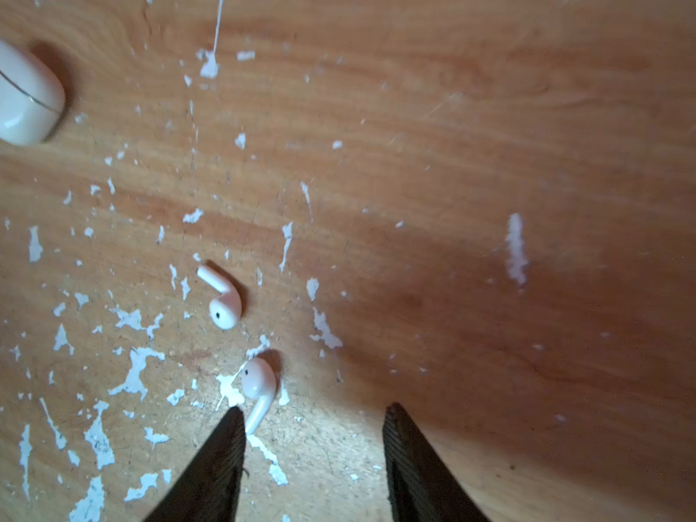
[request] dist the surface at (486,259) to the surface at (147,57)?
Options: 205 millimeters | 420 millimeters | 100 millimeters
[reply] 205 millimeters
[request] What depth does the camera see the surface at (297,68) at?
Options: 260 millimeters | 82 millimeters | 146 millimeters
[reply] 146 millimeters
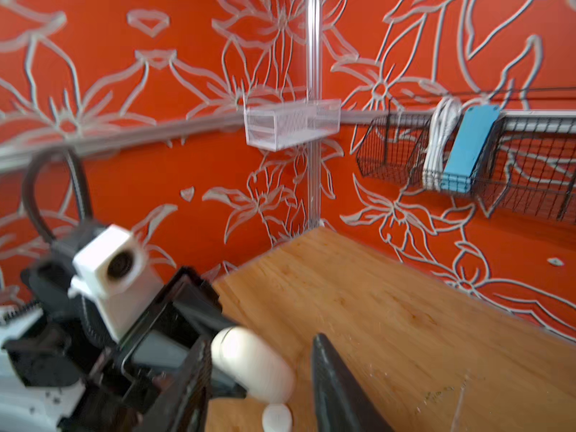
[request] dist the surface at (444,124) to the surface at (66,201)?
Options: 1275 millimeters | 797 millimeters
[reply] 797 millimeters
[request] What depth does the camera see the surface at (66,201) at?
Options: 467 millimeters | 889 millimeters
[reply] 467 millimeters
